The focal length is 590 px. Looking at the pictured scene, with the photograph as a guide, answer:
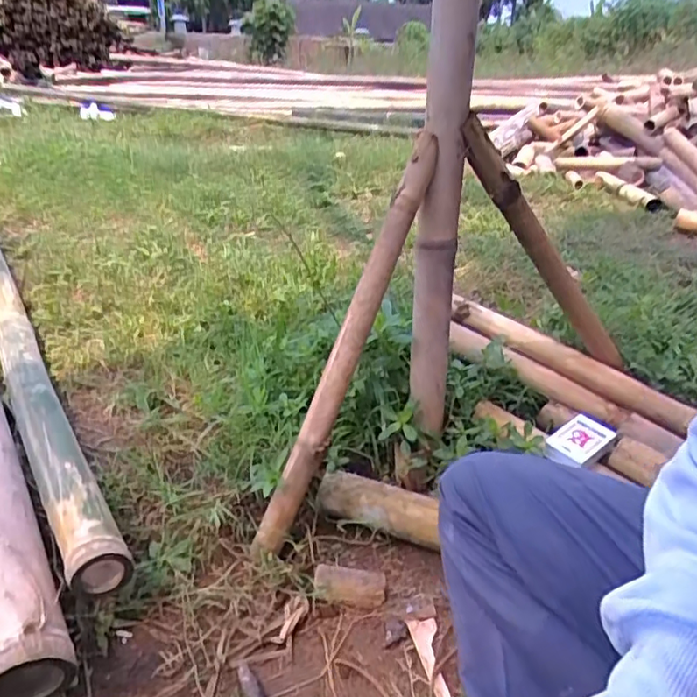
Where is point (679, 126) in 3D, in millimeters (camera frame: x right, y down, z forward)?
(1226, -821, 2176)

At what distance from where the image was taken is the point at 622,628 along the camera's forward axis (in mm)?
353

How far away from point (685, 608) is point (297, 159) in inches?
87.26

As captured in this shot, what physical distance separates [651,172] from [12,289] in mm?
2066

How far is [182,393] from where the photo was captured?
97.9 cm

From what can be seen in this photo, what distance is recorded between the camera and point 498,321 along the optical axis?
108.5 cm

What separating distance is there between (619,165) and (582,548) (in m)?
2.071

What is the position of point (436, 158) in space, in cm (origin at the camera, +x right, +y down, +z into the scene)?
(10.9, -23.4, 72.6)

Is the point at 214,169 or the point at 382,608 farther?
the point at 214,169

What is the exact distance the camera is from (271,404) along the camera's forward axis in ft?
2.848

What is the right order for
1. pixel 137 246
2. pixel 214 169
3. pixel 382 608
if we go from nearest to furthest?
pixel 382 608, pixel 137 246, pixel 214 169

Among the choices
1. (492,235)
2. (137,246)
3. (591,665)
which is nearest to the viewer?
(591,665)

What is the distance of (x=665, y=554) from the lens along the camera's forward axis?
365 mm

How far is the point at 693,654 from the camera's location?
12.04 inches

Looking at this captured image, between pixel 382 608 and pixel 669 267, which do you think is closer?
pixel 382 608

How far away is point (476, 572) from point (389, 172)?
5.934 feet

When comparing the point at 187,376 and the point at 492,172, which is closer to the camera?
the point at 492,172

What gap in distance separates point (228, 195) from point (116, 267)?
56.5cm

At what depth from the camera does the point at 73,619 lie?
0.670 metres

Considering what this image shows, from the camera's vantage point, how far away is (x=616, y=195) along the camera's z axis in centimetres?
203.6

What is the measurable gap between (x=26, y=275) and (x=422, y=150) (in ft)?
3.470

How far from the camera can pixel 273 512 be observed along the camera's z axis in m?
0.759

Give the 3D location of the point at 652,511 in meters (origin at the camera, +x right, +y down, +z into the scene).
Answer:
(0.213, 0.114, 0.412)
